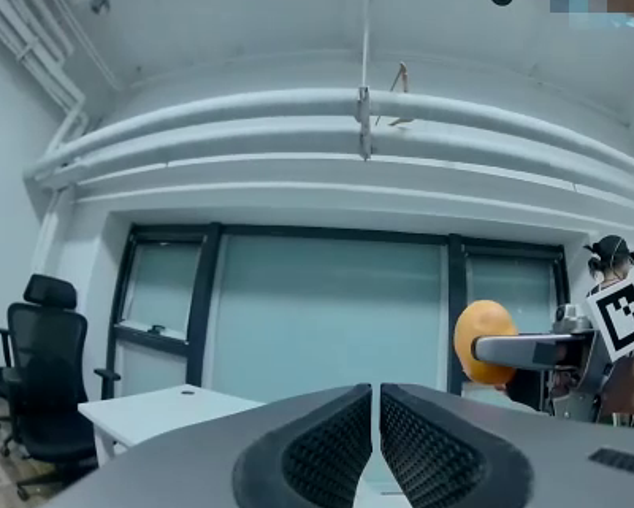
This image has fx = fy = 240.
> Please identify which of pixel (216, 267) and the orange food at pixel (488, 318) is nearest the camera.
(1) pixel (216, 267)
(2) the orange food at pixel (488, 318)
(2) the orange food at pixel (488, 318)
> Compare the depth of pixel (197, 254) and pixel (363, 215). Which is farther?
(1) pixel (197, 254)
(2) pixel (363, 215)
(1) pixel (197, 254)
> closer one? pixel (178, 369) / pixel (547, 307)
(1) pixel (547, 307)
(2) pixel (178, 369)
(1) pixel (547, 307)
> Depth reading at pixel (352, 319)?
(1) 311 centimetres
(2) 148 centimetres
(2) 148 centimetres
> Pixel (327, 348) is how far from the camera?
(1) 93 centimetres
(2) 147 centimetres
(2) 147 centimetres
